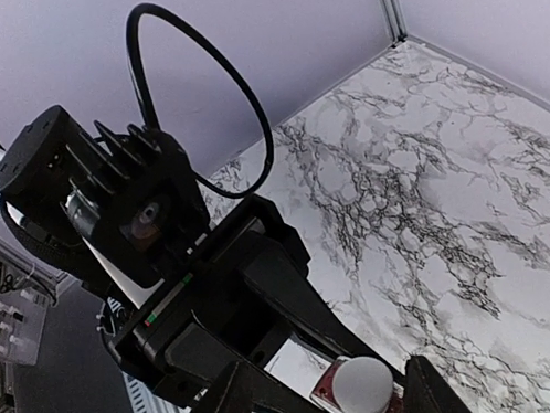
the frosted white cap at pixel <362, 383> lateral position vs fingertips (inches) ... right: 0.4
